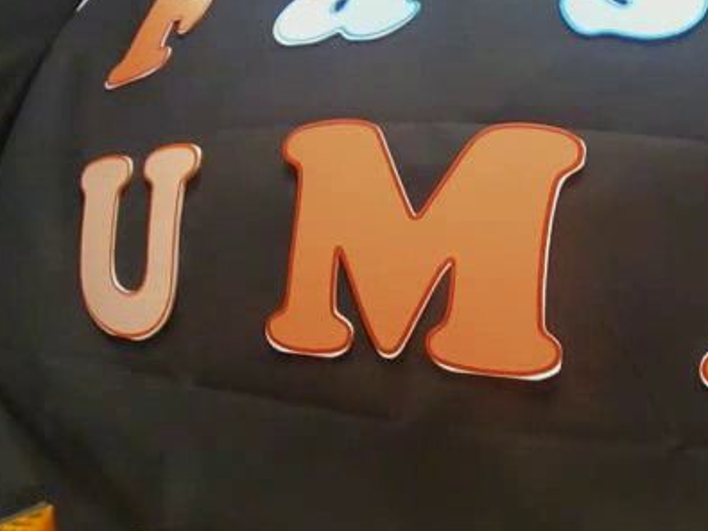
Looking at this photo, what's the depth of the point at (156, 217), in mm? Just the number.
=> 836
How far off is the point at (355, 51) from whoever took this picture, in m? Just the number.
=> 0.731
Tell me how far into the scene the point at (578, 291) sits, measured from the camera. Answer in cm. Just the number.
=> 58.0
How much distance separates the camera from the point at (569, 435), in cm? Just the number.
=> 57.4
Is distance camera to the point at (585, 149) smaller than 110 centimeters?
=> Yes.
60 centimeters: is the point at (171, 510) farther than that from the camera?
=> Yes.
